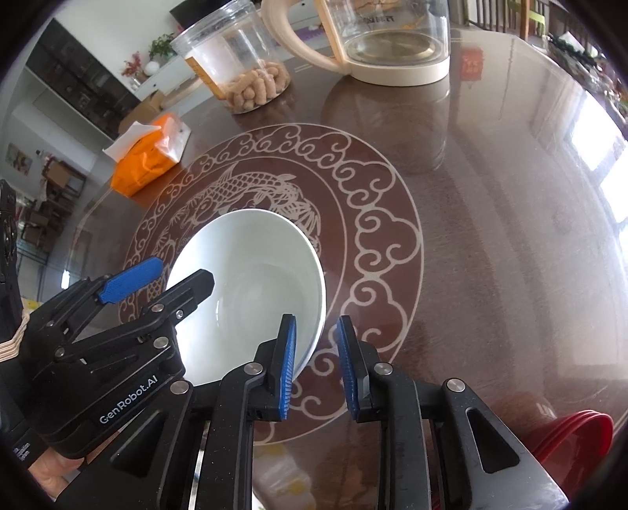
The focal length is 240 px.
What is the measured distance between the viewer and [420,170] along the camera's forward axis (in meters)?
0.17

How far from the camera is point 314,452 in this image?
0.13m

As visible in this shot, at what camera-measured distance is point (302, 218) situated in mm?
195

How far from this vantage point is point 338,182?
0.640 ft

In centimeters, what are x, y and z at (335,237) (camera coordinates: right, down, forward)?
(1.8, -1.7, 18.0)

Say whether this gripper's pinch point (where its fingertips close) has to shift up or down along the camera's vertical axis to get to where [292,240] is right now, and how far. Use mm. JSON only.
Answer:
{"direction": "up", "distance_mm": 47}

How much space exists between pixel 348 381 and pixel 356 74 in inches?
12.22

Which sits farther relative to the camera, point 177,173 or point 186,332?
point 177,173

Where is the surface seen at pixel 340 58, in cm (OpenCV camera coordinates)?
(3.5, -24.1, 21.5)

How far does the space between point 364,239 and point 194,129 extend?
344mm

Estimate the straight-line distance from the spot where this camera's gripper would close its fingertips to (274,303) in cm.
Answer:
3.5

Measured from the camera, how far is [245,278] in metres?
0.16

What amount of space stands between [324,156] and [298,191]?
0.142 ft

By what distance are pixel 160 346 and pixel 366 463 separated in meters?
0.15

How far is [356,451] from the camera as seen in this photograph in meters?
0.12

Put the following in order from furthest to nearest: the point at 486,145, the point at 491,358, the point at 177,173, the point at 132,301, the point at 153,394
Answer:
1. the point at 177,173
2. the point at 132,301
3. the point at 486,145
4. the point at 491,358
5. the point at 153,394

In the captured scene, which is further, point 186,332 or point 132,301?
point 132,301

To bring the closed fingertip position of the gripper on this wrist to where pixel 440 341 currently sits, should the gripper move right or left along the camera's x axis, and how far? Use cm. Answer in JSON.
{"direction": "right", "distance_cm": 8.1}

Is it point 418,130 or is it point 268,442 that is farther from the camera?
point 418,130

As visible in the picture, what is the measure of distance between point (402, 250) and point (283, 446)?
0.550ft

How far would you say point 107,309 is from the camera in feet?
0.87

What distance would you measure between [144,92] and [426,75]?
3050 millimetres

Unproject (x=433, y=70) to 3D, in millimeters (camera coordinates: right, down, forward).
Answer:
(141, -216, 187)

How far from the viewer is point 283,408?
0.07 meters

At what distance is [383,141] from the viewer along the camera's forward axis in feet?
0.64

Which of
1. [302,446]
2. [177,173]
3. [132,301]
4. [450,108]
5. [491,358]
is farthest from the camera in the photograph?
[177,173]

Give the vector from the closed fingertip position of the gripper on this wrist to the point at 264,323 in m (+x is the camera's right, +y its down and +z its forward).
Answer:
(-0.032, 0.006, 0.025)
